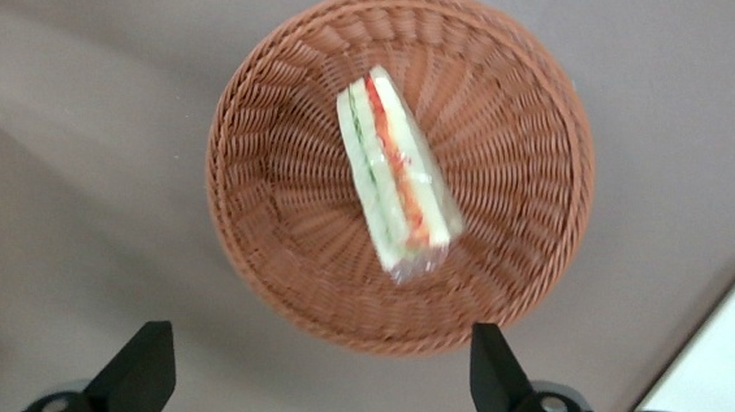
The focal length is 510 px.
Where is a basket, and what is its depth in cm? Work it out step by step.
Location: (517, 124)
Opposite edges: (225, 247), (573, 93)
Apparent size = sqrt((573 - 225)^2 + (247 - 93)^2) = 381 px
True size ≈ 29.1 cm
Depth = focal length * true size / apparent size = 510 * 29.1 / 381 = 39.0 cm
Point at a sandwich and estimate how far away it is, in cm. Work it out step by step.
Location: (392, 174)
Opposite edges: (355, 187), (432, 156)
Apparent size = sqrt((432 - 355)^2 + (187 - 156)^2) = 83 px
True size ≈ 5.6 cm
Depth = focal length * true size / apparent size = 510 * 5.6 / 83 = 34.4 cm
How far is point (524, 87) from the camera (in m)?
0.373
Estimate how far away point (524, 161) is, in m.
0.413
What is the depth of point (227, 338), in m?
0.496
